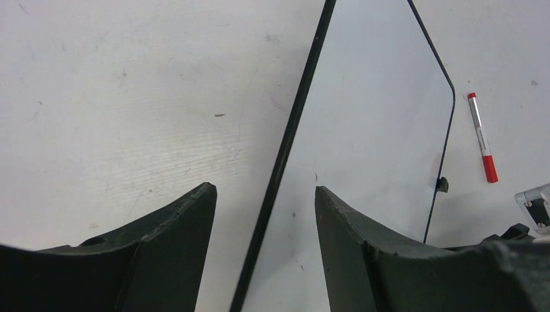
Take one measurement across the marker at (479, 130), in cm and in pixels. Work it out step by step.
Real size ≈ 14.2 cm
Opposite edges: (470, 93), (493, 182)
Size in pixels = √((493 - 470)² + (182 - 93)²) = 92 px
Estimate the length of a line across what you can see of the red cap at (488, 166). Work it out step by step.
Real size ≈ 4.1 cm
Opposite edges: (486, 156), (493, 182)
Size in pixels = √((493 - 486)² + (182 - 156)²) = 27 px
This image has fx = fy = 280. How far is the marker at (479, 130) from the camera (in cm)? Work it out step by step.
Distance from the camera = focal length × real size / size in pixels = 280 × 14.2 / 92 = 43.2 cm
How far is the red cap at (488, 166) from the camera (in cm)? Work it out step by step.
Distance from the camera = focal length × real size / size in pixels = 280 × 4.1 / 27 = 42.5 cm
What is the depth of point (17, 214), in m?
0.303
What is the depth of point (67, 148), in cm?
31.9
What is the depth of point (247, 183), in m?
0.356
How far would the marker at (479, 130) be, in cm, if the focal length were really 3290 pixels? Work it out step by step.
Distance from the camera = focal length × real size / size in pixels = 3290 × 14.2 / 92 = 507.8 cm
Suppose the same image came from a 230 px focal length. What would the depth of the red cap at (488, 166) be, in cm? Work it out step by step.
Distance from the camera = focal length × real size / size in pixels = 230 × 4.1 / 27 = 34.9 cm
